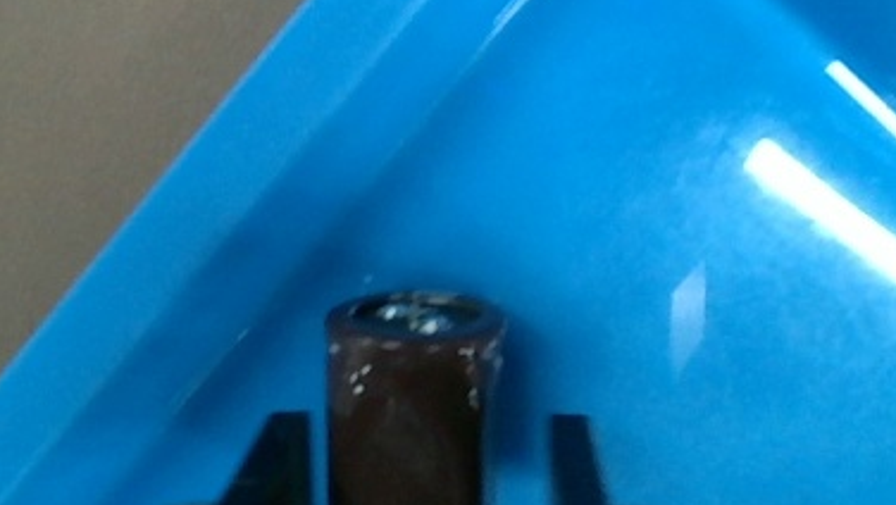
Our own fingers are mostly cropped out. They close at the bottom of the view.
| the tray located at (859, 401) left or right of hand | right |
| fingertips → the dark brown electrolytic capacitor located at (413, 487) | 1.1 inches |
